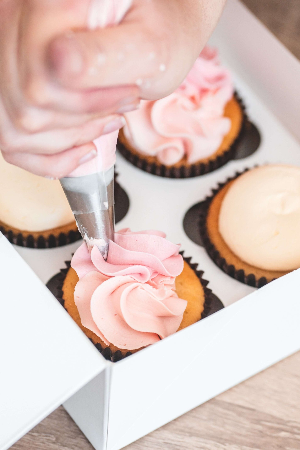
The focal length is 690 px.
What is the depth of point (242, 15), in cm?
40.8
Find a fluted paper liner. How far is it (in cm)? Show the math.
Position in the image: (215, 251)
Endpoints: (208, 196), (245, 284)
Apparent size = sqrt((245 - 208)^2 + (284 - 196)^2) = 95 px
Actual size ≈ 4.8 cm
Distance from the camera = focal length * actual size / apparent size = 690 * 4.8 / 95 = 34.9 cm
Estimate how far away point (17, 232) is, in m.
0.341
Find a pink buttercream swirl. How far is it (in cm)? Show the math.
Position in the image: (185, 115)
Endpoints: (144, 154), (230, 73)
Apparent size = sqrt((230 - 144)^2 + (154 - 73)^2) = 118 px
Actual size ≈ 6.5 cm
Distance from the camera = focal length * actual size / apparent size = 690 * 6.5 / 118 = 38.0 cm
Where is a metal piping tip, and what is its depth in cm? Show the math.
Position in the image: (92, 207)
Endpoints: (86, 175), (105, 258)
Apparent size = sqrt((105 - 86)^2 + (258 - 175)^2) = 85 px
Actual size ≈ 3.3 cm
Distance from the camera = focal length * actual size / apparent size = 690 * 3.3 / 85 = 26.8 cm
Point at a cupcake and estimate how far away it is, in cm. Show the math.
Position in the image: (133, 292)
Endpoints: (59, 298), (206, 285)
Apparent size = sqrt((206 - 59)^2 + (298 - 285)^2) = 148 px
Actual size ≈ 6.4 cm
Distance from the camera = focal length * actual size / apparent size = 690 * 6.4 / 148 = 29.8 cm
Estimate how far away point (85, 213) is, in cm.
27.0
